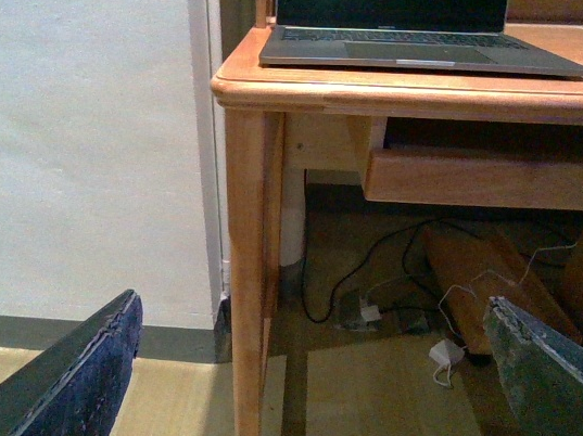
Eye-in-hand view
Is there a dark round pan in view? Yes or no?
No.
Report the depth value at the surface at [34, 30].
About 24in.
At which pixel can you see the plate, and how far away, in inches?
Not in the image.
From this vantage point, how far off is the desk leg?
About 19in.
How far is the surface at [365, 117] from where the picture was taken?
About 16in.
